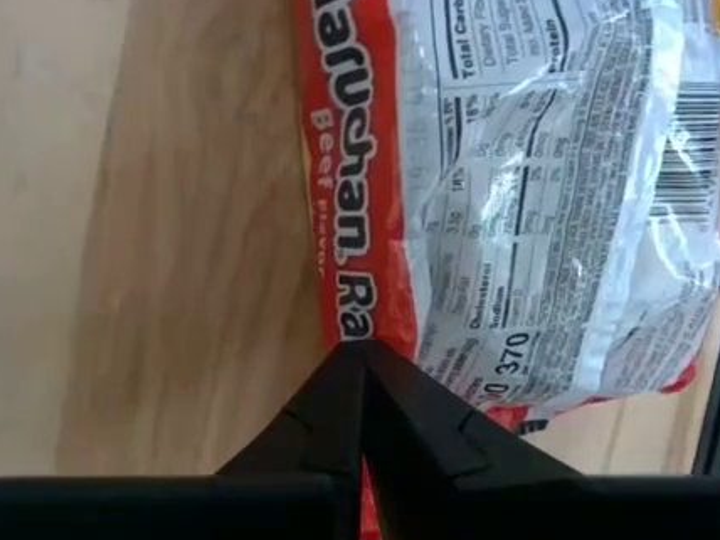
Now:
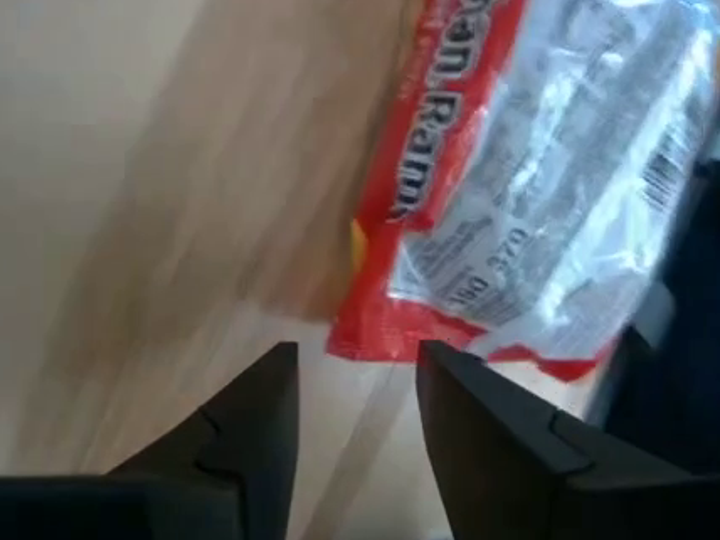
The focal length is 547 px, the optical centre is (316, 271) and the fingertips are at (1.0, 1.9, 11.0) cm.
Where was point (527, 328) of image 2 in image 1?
[575, 397]
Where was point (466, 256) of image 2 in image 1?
[470, 371]
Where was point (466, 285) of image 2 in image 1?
[485, 391]
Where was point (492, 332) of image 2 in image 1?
[539, 405]
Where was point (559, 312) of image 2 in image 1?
[605, 374]
